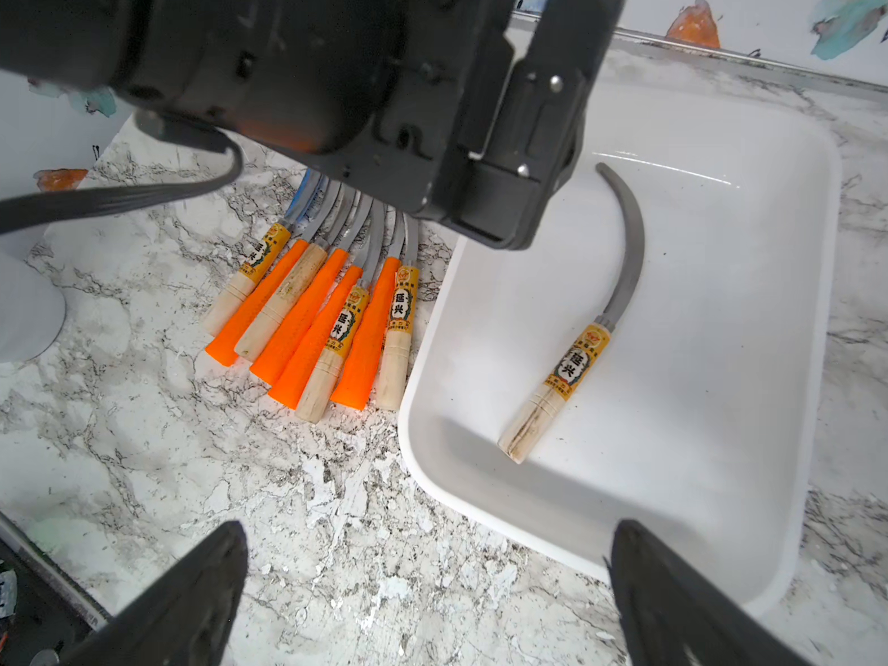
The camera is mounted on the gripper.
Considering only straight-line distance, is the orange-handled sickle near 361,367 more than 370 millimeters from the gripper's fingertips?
no
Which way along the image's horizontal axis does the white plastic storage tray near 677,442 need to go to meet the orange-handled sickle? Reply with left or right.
left
